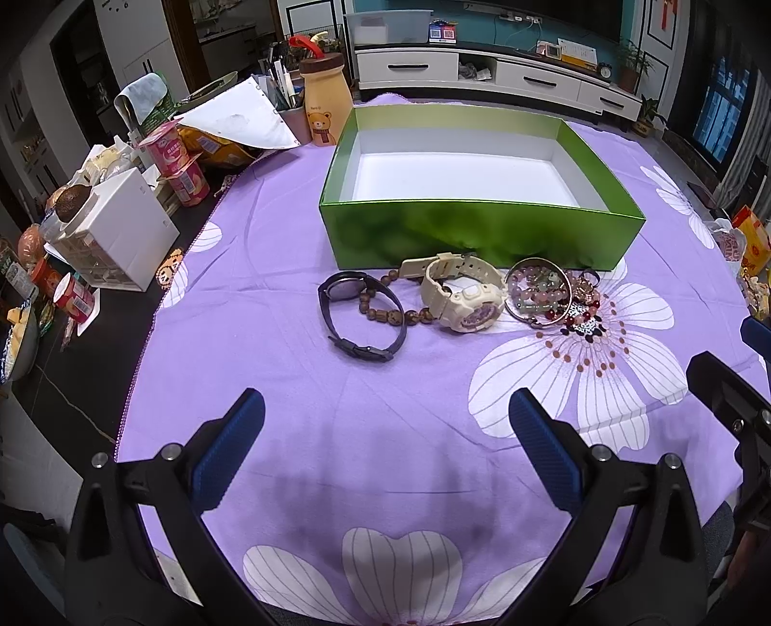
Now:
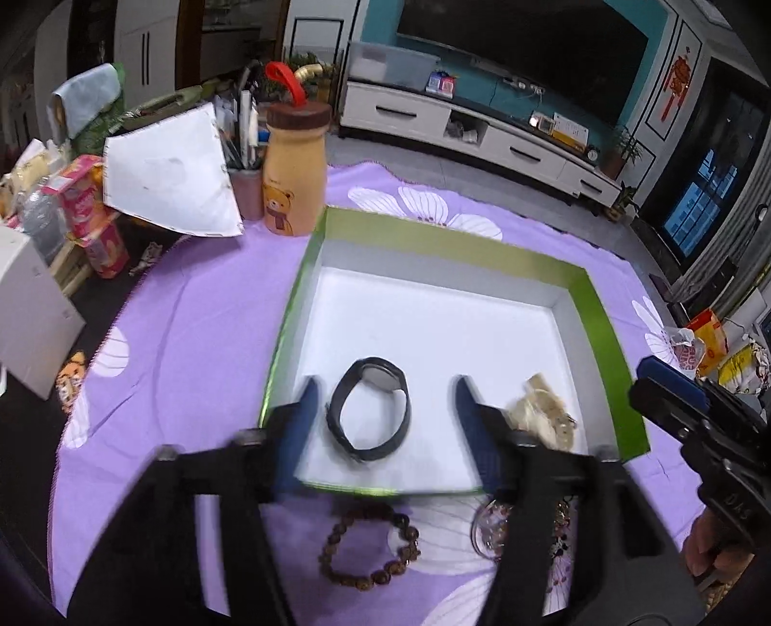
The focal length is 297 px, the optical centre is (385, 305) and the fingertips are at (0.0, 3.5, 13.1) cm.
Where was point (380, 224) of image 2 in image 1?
[399, 111]
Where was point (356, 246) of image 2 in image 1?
[384, 131]
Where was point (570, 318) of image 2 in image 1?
[566, 164]
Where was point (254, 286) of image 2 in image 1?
[315, 172]
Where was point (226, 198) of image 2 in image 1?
[282, 128]
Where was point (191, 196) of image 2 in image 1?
[256, 131]
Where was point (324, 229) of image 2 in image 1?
[356, 124]
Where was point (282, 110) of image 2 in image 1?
[308, 61]
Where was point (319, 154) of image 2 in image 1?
[343, 83]
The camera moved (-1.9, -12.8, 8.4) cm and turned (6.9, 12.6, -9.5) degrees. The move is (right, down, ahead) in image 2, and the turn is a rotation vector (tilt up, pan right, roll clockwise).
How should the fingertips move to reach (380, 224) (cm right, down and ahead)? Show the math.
Match in image 1: (399, 111)
Lens distortion: too large to triangulate
Estimated depth ≈ 24.3 cm
Right of the camera ≈ -0.4 cm
Down from the camera ≈ -6.8 cm
From the fingertips = (right, down, depth) - fingertips = (-0.4, -6.8, 24.3) - (0.0, 3.5, 13.1) = (-0.4, -10.3, 11.2) cm
Between the fingers? no
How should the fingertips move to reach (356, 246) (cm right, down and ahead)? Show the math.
Match in image 1: (384, 131)
Lens distortion: too large to triangulate
Estimated depth ≈ 26.2 cm
Right of the camera = (x - centre x) * depth / focal length = (356 - 385) * 26.2 / 297 = -2.6 cm
Down from the camera = (y - centre y) * depth / focal length = (246 - 305) * 26.2 / 297 = -5.2 cm
From the fingertips = (right, down, depth) - fingertips = (-2.6, -5.2, 26.2) - (0.0, 3.5, 13.1) = (-2.6, -8.7, 13.1) cm
Between the fingers? no
